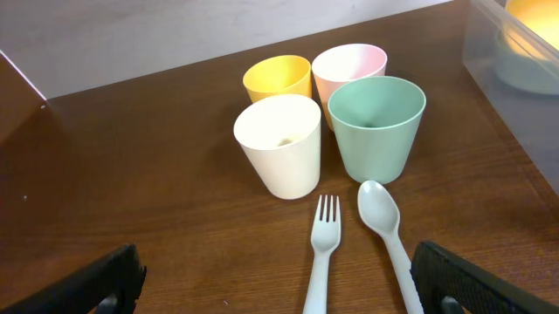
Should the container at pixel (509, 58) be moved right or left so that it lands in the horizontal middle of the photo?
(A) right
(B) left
B

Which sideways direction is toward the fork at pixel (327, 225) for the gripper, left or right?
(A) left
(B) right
B

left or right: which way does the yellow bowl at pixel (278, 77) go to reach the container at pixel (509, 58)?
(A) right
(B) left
A

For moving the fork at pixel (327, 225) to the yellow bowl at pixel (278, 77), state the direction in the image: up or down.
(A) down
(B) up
B

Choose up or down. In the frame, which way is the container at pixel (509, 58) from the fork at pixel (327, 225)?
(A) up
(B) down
A

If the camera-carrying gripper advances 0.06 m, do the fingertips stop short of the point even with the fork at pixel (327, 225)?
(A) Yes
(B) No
A

